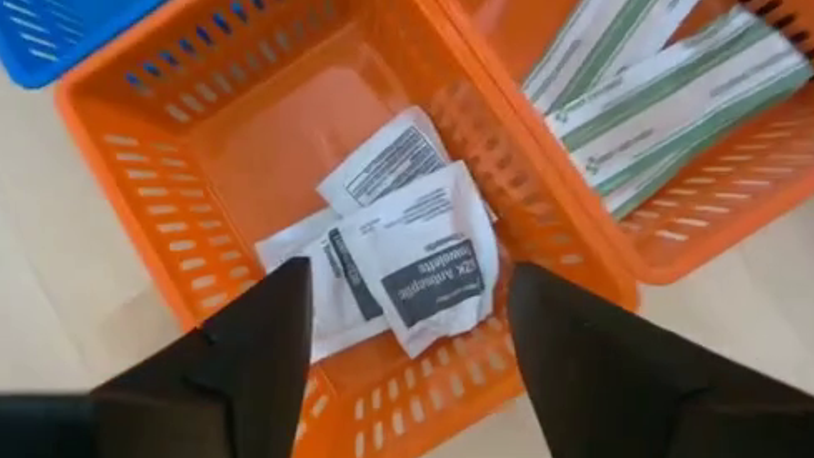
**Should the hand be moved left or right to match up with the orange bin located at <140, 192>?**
left

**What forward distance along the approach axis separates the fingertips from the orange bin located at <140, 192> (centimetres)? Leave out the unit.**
6.6

